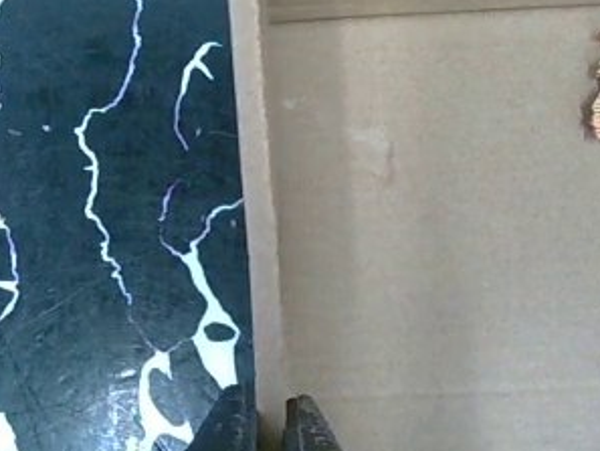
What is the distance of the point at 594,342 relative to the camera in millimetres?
176

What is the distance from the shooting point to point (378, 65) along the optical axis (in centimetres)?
18.9

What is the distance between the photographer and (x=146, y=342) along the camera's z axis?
0.184 metres

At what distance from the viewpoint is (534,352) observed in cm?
17.6

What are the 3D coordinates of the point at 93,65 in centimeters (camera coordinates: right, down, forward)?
(-5.1, -3.9, 19.8)

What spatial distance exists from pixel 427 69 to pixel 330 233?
0.044m

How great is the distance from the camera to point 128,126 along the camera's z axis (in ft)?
0.639

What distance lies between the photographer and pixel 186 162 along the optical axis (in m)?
0.193

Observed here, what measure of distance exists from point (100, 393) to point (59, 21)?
3.64 inches

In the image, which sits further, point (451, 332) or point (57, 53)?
point (57, 53)

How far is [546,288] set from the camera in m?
0.179

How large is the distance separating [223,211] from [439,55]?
0.062 metres

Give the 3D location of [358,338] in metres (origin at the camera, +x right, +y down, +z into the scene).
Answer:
(0.013, 0.026, 0.178)

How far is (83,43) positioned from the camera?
19.9cm

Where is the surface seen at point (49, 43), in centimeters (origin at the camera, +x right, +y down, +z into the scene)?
(-6.2, -4.5, 19.9)

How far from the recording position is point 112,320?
0.186m

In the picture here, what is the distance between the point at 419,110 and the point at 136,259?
0.075 metres

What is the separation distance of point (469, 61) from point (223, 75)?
0.193 ft
